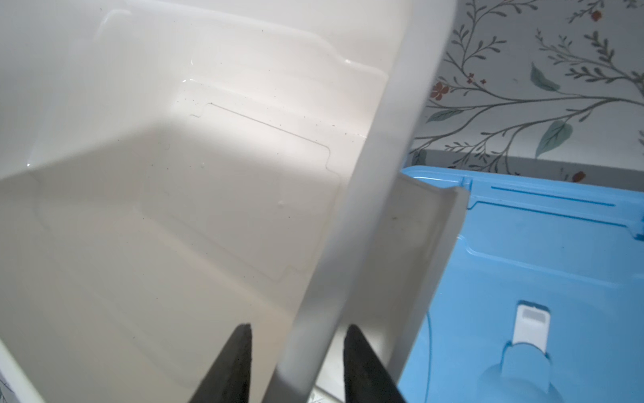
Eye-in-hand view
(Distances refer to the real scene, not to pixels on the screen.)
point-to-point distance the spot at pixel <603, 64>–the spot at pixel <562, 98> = 3.3 cm
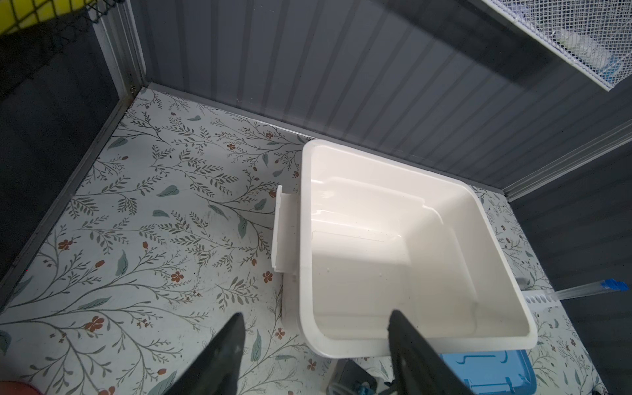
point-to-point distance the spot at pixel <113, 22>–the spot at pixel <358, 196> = 50.7 cm
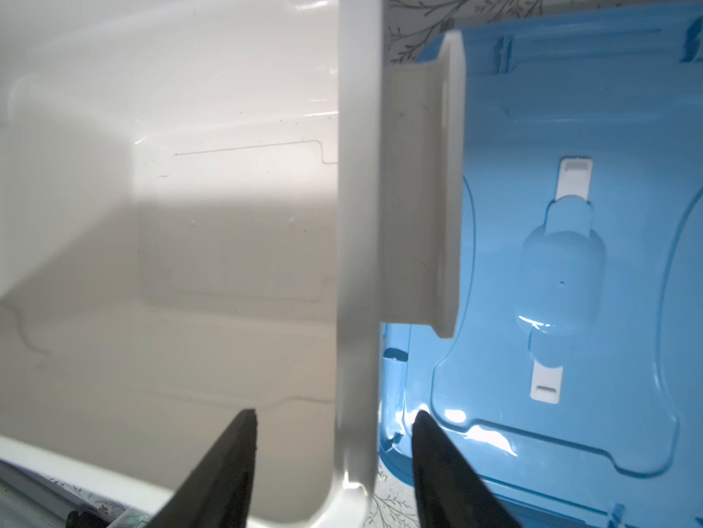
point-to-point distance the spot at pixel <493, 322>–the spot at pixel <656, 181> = 13.5 cm
